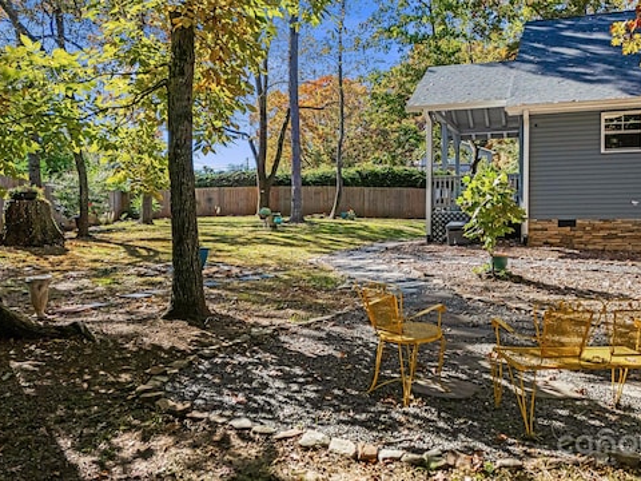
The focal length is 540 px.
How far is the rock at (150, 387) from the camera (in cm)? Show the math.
Edges: (135, 392), (162, 382)
Physical size ≈ 21.0 cm
Apparent size = √((162 - 135)² + (392 - 382)²) = 29 px
Depth = focal length × physical size / apparent size = 540 × 21.0 / 29 = 391.0 cm
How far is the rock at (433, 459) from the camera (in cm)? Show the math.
Edges: (424, 459), (447, 459)
Physical size ≈ 12.2 cm
Apparent size = 447 - 424 = 23 px
Depth = focal length × physical size / apparent size = 540 × 12.2 / 23 = 286.4 cm
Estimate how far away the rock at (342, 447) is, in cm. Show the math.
Edges: (329, 443), (356, 452)
Physical size ≈ 16.0 cm
Apparent size = √((356 - 329)² + (452 - 443)²) = 28 px
Depth = focal length × physical size / apparent size = 540 × 16.0 / 28 = 308.6 cm
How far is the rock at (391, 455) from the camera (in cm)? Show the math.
Edges: (378, 453), (404, 453)
Physical size ≈ 14.3 cm
Apparent size = 404 - 378 = 26 px
Depth = focal length × physical size / apparent size = 540 × 14.3 / 26 = 297.0 cm
